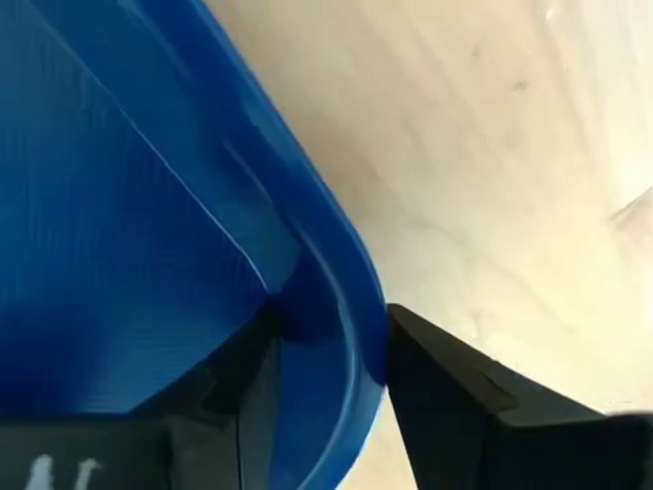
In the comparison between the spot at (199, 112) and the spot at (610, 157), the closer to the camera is the spot at (199, 112).
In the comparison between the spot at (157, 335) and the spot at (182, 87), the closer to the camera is the spot at (182, 87).
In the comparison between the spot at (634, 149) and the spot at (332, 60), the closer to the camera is the spot at (332, 60).
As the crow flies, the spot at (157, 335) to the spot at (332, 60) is 2.9 in.
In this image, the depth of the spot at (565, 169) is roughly 4.6 in.
